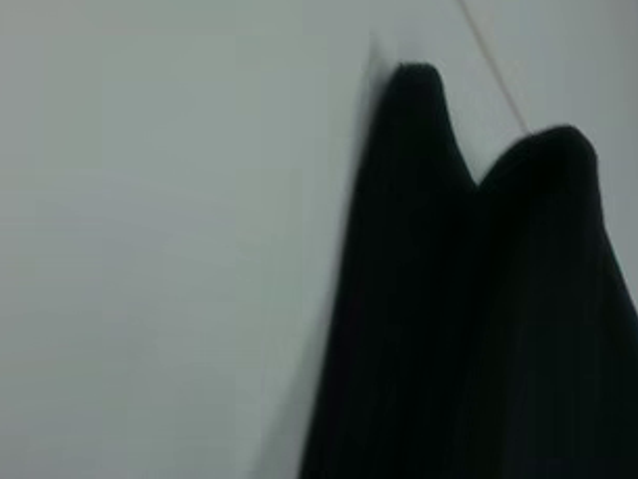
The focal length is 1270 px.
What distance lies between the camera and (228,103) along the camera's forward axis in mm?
251

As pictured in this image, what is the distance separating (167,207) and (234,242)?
2.2 centimetres

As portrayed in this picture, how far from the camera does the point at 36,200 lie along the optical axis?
187mm

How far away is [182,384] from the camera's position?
21.0 centimetres

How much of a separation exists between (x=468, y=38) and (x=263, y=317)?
0.634 ft

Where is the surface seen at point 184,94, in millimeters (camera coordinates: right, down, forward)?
(-25, -27, 236)

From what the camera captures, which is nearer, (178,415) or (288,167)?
(178,415)

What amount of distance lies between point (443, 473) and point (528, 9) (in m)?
0.25

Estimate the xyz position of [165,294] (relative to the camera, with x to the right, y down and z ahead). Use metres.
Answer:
(-0.026, 0.009, 0.212)

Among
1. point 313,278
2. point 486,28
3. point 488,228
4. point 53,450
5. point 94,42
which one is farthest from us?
point 486,28

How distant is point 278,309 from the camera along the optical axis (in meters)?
0.25

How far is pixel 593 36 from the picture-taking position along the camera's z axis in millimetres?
572

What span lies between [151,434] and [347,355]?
75 millimetres

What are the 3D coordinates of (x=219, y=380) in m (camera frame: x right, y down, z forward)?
(-0.017, 0.025, 0.220)

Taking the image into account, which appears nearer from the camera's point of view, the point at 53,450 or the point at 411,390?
the point at 53,450

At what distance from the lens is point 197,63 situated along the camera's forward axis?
0.800ft

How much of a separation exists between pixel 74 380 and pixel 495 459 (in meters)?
0.13

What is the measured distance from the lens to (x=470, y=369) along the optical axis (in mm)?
297

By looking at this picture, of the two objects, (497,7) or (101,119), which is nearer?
(101,119)

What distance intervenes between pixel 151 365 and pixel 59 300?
0.077 feet

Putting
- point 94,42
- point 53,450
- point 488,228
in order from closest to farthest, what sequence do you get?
point 53,450 < point 94,42 < point 488,228

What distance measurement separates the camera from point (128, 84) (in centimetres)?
21.9

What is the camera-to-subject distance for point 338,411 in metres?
0.26
